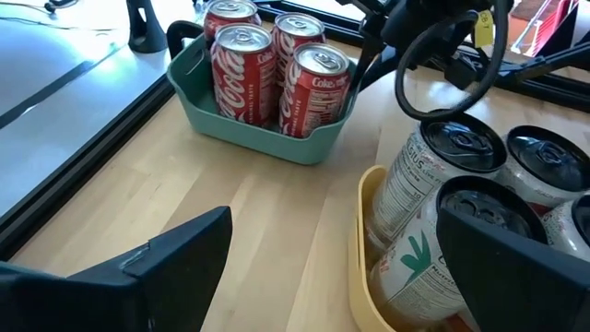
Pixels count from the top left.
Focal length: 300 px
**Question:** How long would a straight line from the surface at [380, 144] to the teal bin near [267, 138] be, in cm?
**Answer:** Just about 16 cm.

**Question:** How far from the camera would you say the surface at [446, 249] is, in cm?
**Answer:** Close to 10 cm.

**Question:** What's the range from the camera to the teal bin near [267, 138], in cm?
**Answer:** Close to 33 cm.

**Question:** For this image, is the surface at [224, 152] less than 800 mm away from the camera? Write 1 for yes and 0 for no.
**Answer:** 1

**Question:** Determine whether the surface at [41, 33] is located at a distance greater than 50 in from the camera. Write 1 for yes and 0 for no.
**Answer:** 1

